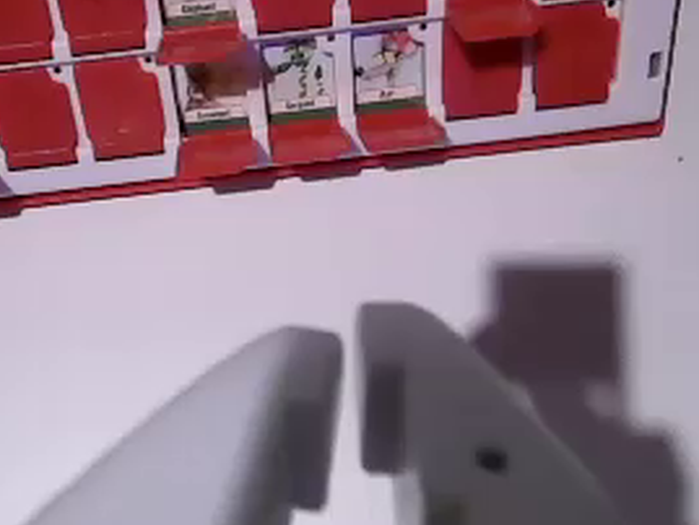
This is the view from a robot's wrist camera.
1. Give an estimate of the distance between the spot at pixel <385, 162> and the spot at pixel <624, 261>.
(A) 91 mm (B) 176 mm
A
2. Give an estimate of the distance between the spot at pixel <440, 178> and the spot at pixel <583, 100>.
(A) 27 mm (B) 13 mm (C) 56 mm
C
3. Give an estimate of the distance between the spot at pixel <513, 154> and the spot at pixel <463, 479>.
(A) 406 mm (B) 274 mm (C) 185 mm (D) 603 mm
B
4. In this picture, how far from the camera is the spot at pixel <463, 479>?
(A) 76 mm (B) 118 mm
A
